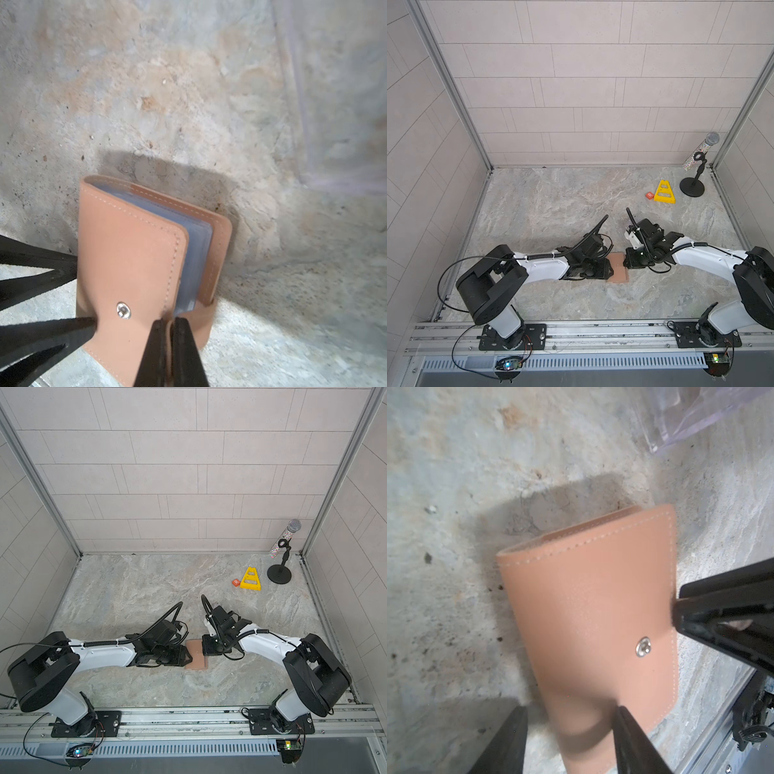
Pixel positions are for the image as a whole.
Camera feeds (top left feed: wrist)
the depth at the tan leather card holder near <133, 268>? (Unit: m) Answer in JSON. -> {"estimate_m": 0.098}
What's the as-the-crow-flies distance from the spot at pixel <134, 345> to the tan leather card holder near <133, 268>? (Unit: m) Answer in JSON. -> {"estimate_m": 0.044}
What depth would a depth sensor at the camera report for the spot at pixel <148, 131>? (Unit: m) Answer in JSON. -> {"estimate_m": 0.114}
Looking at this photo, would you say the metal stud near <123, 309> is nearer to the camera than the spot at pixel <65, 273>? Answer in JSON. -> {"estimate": true}
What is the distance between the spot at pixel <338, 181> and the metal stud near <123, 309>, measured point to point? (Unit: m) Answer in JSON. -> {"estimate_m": 0.111}
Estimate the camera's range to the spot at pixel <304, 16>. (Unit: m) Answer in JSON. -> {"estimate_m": 0.086}
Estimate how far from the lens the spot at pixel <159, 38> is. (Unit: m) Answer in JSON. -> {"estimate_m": 0.105}
